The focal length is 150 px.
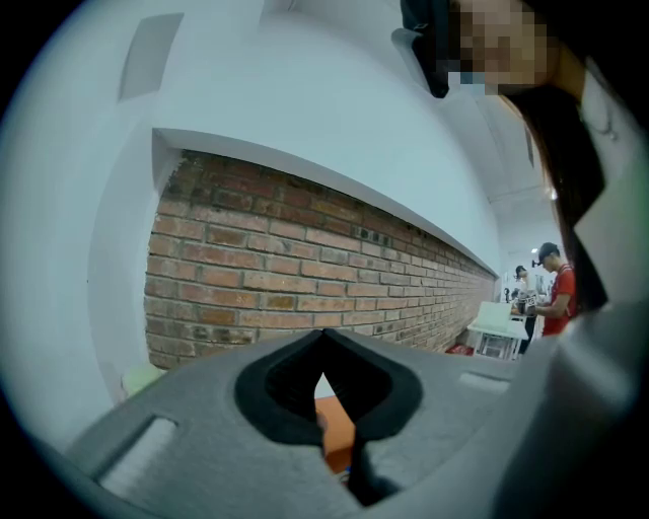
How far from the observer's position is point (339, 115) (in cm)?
42.1

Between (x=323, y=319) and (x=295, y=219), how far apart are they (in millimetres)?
369

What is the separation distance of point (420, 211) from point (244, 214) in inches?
27.27

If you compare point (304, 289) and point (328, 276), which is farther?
point (328, 276)

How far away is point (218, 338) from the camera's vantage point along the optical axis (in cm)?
37.2

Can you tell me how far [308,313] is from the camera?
50.6 cm

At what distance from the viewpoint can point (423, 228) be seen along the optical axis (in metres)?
0.74

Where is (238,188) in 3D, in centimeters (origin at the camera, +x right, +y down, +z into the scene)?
(-26.8, -21.6, 41.9)

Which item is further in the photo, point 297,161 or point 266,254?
point 266,254

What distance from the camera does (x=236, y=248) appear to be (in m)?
0.41

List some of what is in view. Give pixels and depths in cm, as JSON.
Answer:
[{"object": "brick wall", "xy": [304, 274], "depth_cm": 50.7}]

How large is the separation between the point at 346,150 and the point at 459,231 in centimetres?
99.9

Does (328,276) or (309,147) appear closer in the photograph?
(309,147)

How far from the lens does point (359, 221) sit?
62.2 cm

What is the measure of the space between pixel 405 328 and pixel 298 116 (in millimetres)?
1049

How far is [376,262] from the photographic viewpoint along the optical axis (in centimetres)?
65.6

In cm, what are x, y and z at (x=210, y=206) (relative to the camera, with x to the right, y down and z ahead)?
(-33.9, -15.1, 38.1)

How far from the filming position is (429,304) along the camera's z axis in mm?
874
